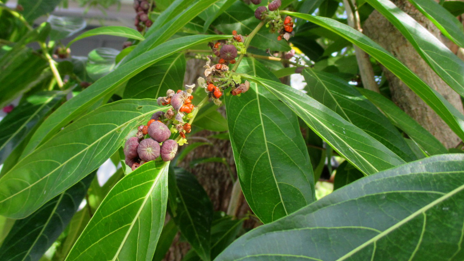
farther from camera: the glossy green leaf near (111, 84) or the clustered fruit on stem near (273, 10)? Answer: clustered fruit on stem
